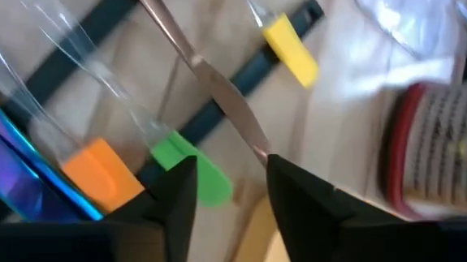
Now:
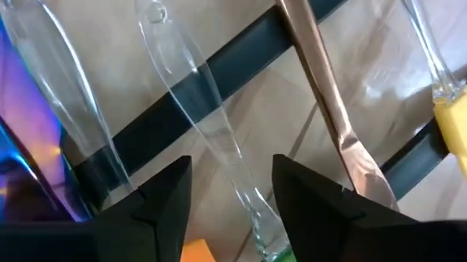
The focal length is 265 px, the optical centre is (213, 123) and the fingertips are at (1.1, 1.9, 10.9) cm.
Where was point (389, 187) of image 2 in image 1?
[234, 87]
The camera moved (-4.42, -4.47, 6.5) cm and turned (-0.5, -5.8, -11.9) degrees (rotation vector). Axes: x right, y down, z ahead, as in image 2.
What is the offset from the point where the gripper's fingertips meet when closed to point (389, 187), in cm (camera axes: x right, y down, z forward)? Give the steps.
Same point in image 1: (234, 87)
Lens distortion: small
With the camera's turn undone = (234, 87) rotated by (0.5, 5.8, 11.9) degrees = (269, 92)
Disparity in x = 269 - 389 = -120 px
Pixels from centre = 269 - 213 = 56 px
Depth = (focal length * move right - pixels from centre * move ahead) / disparity = (265 * (-4.42) - 56 * 6.5) / (-120) = (-1171.3 - 364) / (-120) = -1535.3 / (-120) = 12.8 cm
Right of the camera = (x - centre x) * depth / focal length = (389 - 213) * 12.8 / 265 = 8.5 cm
Down from the camera = (y - centre y) * depth / focal length = (187 - 123) * 12.8 / 265 = 3.1 cm
Offset = (right, down, depth) - fingertips = (8.5, 3.1, 12.8) - (1.1, 1.9, 10.9) = (7.4, 1.2, 1.9) cm
Is that point where the fingertips would close? no
